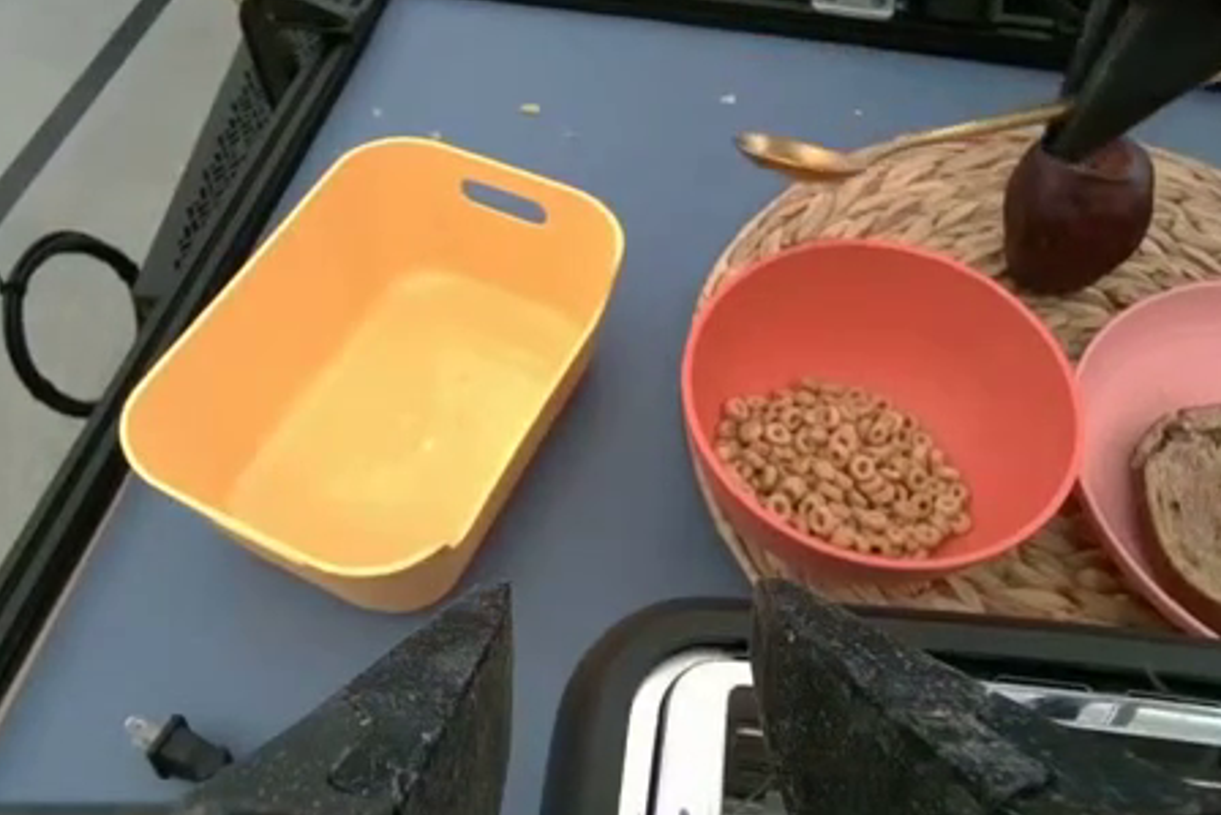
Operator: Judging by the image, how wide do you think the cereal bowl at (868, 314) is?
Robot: roughly 14.7 cm
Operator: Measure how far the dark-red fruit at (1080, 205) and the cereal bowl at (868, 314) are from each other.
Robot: It comes to 10.5 cm.
